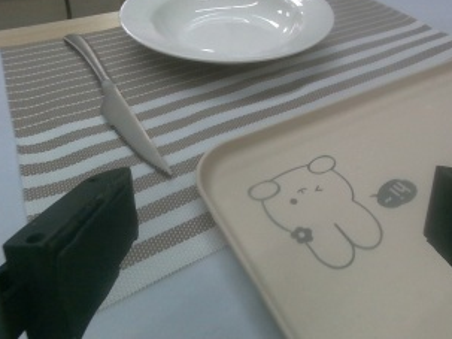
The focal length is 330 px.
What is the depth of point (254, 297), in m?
0.16
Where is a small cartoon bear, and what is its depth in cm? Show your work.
Pixel: (311, 206)
Edges: (287, 170), (352, 261)
Apparent span = √((352 - 287)² + (261 - 170)²) = 112 px
True span ≈ 7.0 cm
Depth = focal length × true span / apparent span = 330 × 7.0 / 112 = 20.6 cm
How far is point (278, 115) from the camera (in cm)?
26.2
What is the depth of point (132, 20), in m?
0.30
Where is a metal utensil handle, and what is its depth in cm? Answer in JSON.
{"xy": [73, 39], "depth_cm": 32.6}
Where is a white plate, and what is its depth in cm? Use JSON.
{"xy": [226, 21], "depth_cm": 36.0}
